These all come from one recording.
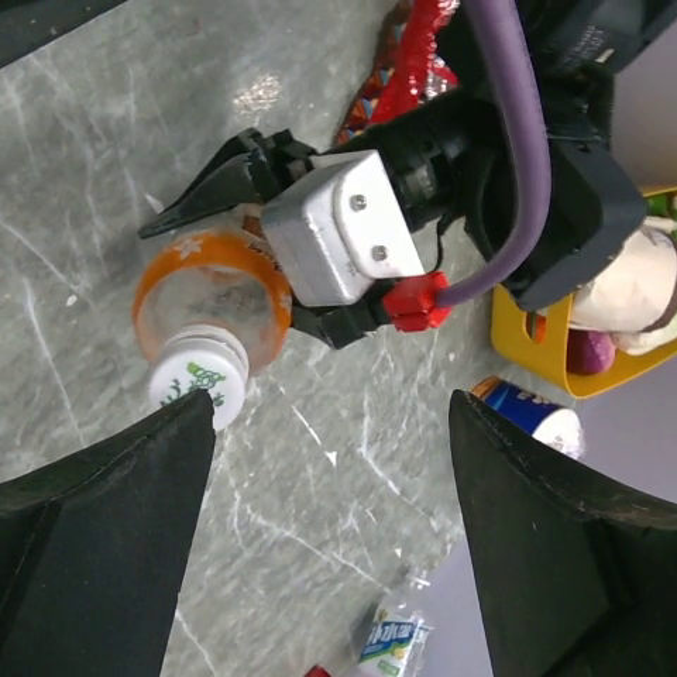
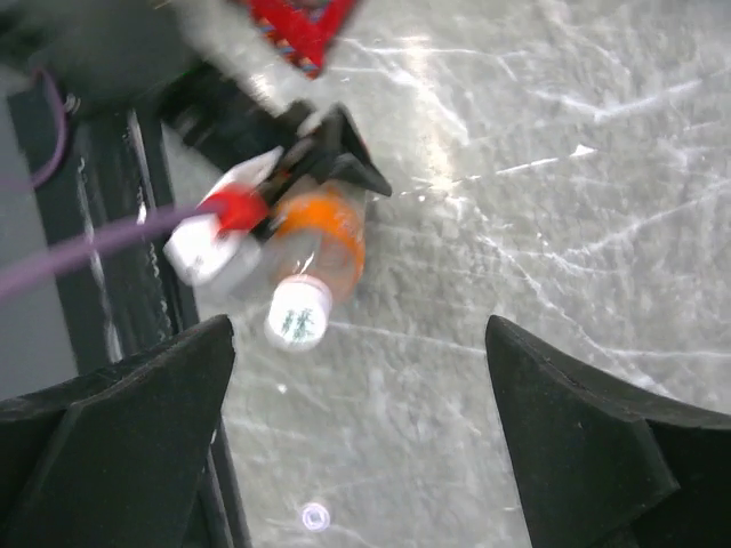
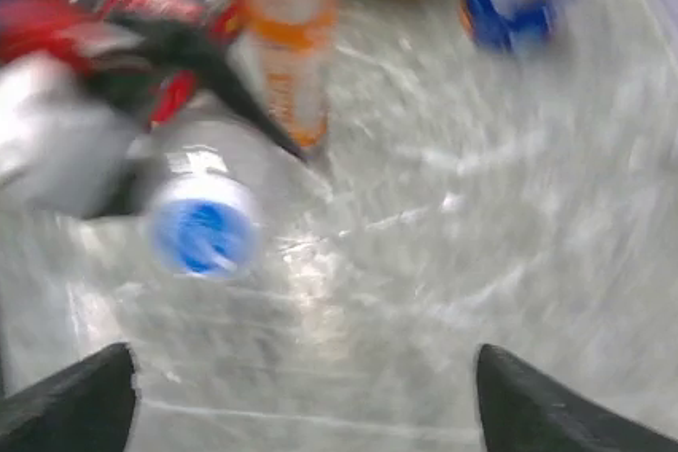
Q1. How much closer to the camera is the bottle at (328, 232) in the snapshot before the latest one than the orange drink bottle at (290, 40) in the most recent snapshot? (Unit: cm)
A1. 19.7 centimeters

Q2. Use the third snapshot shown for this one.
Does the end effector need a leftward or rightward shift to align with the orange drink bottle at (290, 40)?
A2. Left

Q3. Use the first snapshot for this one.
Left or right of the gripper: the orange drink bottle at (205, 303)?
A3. Left

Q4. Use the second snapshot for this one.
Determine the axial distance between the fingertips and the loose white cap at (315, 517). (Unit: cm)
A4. 2.1 centimeters

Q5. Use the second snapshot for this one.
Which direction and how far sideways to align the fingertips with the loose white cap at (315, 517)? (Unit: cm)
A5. 5.8 centimeters left

